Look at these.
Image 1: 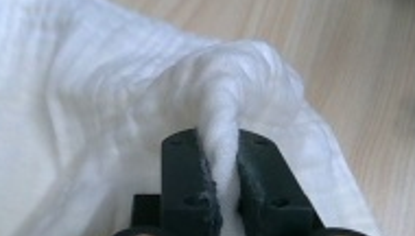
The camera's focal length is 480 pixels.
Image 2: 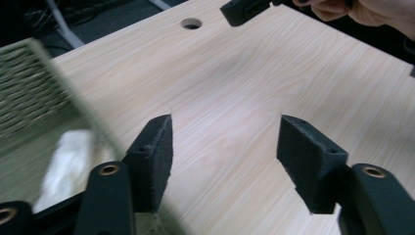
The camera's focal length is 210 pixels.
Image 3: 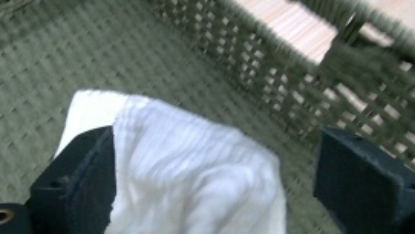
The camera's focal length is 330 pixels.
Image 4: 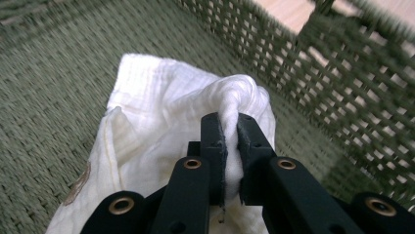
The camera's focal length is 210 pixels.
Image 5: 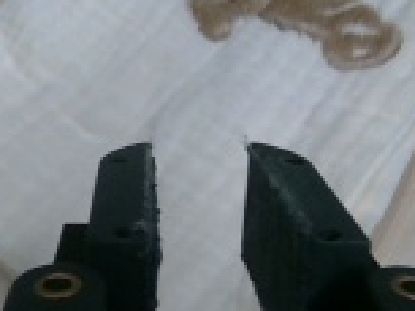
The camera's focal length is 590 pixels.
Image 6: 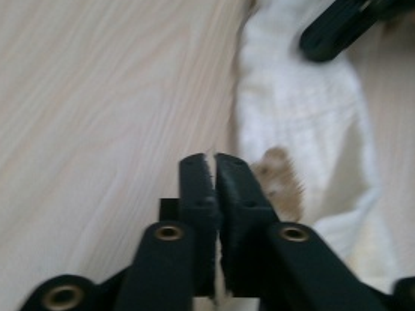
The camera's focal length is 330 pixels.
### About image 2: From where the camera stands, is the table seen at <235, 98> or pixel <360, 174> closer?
The nearer one is pixel <360, 174>.

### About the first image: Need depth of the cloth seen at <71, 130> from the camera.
Approximately 0.172 m.

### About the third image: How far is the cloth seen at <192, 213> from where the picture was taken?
About 0.182 m.

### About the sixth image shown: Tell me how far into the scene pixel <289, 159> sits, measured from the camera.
Close to 0.182 m.

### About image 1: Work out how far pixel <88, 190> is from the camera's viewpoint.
It's 0.156 m away.

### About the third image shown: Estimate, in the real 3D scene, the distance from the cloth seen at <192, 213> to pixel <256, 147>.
They're about 0.065 m apart.

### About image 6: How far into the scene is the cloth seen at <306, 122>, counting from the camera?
0.199 m from the camera.

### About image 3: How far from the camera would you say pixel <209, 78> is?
Roughly 0.254 m from the viewpoint.

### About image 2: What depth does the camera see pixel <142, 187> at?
The depth is 0.072 m.

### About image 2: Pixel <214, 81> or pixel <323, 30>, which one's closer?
It looks like pixel <214, 81> is nearer.

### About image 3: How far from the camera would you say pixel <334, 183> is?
It's 0.094 m away.

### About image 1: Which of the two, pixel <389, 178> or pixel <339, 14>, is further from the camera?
That's pixel <339, 14>.

